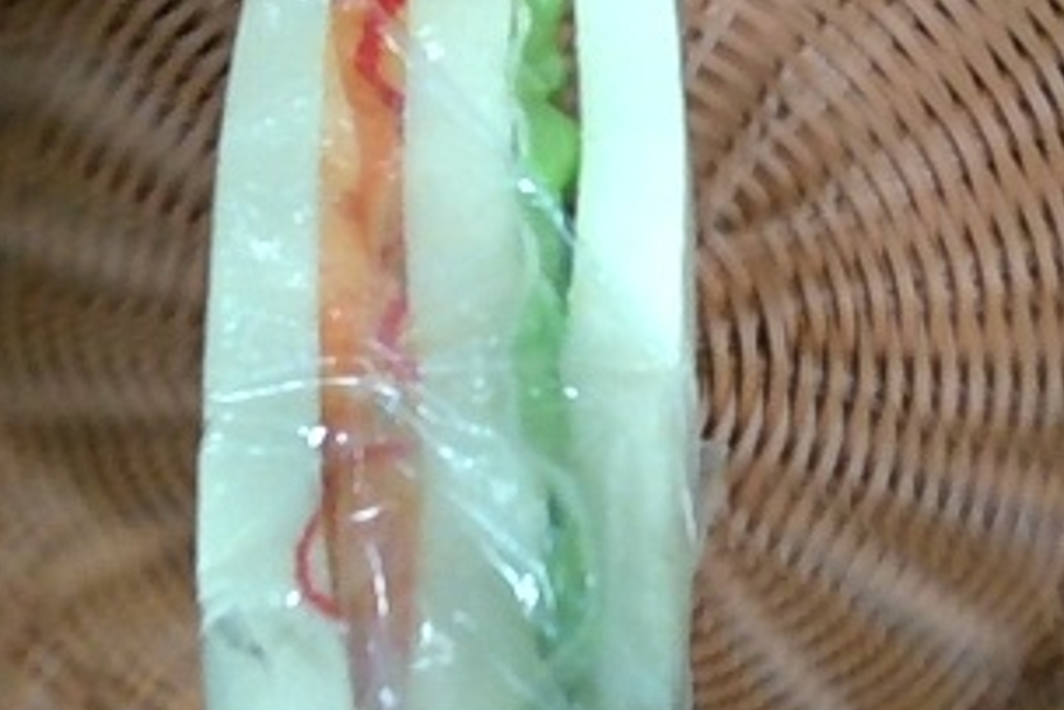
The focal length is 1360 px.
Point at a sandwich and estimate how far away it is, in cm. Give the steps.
Pixel: (453, 382)
Endpoints: (204, 424), (691, 424)
Apparent size = 691 − 204 = 487 px
Physical size ≈ 4.4 cm
Distance from the camera = focal length × physical size / apparent size = 1360 × 4.4 / 487 = 12.3 cm
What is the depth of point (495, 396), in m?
0.12
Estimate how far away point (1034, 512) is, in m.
0.25
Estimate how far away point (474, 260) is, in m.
0.13
